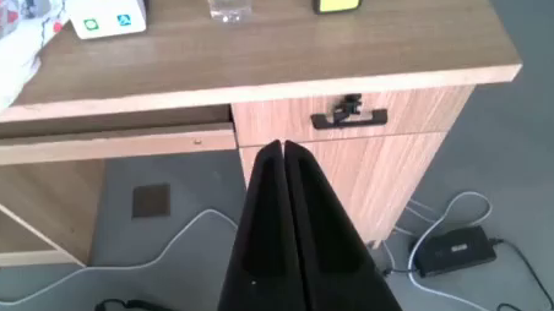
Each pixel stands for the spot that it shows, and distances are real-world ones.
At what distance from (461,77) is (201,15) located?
0.36 metres

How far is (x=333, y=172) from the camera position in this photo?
714 millimetres

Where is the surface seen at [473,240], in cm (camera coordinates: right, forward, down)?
(54.9, 115.3, 24.0)

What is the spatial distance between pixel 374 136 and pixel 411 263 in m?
0.65

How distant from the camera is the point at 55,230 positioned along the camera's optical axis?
0.96 meters

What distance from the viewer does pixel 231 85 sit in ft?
1.63

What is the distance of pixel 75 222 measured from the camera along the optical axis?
1057 millimetres

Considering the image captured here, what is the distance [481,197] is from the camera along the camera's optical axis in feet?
4.25

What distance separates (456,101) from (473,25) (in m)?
0.10

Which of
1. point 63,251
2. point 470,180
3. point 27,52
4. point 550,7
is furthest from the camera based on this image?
point 550,7

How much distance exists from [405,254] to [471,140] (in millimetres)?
518

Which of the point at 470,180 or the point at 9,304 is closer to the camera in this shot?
the point at 9,304

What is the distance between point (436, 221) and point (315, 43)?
0.89 meters

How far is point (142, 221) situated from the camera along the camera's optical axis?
117.7 centimetres

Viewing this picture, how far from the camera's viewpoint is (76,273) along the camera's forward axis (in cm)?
109.0

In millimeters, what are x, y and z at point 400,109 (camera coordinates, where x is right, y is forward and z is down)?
(173, 584, -65)

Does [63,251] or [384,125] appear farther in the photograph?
[63,251]

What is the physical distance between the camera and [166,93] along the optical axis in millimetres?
495

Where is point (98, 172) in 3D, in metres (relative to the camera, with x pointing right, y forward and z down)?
(-0.560, 1.217, 0.051)

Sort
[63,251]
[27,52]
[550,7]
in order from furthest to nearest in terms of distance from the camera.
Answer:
[550,7] > [63,251] > [27,52]

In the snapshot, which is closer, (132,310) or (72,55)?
(72,55)

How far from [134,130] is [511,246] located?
1129 mm

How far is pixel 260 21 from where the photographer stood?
0.56m
